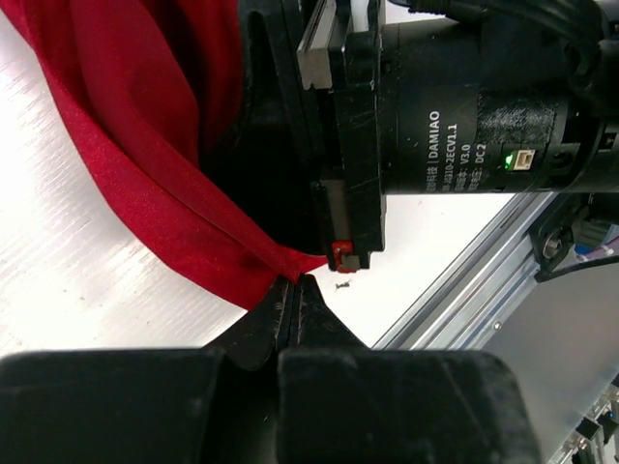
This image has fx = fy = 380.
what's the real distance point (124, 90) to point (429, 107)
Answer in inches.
Roughly 4.4 in in a straight line.

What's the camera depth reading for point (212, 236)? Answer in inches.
I'd say 7.4 in.

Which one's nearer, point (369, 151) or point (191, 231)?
Closer: point (369, 151)

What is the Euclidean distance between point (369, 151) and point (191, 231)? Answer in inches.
About 4.3 in, straight-line.

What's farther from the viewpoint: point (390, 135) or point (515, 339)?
The more distant is point (515, 339).

